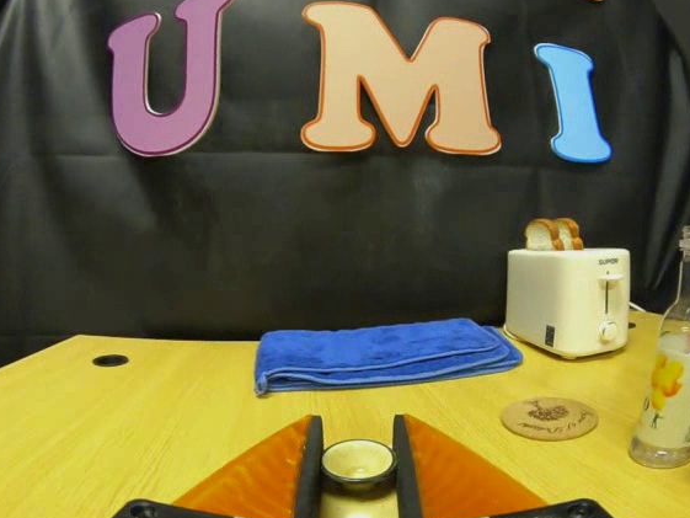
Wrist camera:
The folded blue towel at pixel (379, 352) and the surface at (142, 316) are 419 mm apart.
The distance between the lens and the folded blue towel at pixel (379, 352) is 530 mm.
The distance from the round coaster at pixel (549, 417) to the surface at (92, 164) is 774 mm.
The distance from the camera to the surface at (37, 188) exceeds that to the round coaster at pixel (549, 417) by 232 mm.
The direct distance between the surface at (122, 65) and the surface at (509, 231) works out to 781 mm.
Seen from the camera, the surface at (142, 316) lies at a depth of 626 mm.
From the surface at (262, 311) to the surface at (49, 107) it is 591 mm.
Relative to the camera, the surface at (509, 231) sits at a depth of 655 mm.
